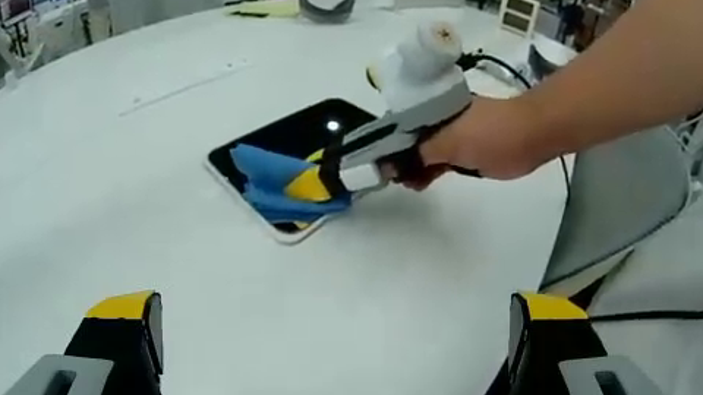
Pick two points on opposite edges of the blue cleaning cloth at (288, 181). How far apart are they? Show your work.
Physical size ≈ 6.4 cm
Opposite edges: (277, 223), (296, 158)
Size in pixels = sqrt((296 - 277)^2 + (223 - 158)^2) = 68 px
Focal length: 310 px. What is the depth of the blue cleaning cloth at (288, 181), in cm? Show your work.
Distance = focal length * physical size / size in pixels = 310 * 6.4 / 68 = 29.2 cm
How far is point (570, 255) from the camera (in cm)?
28.1
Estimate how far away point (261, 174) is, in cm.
28.9
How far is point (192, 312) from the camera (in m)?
0.212
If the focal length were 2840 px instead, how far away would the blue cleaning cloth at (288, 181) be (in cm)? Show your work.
Distance = focal length * physical size / size in pixels = 2840 * 6.4 / 68 = 267.3 cm
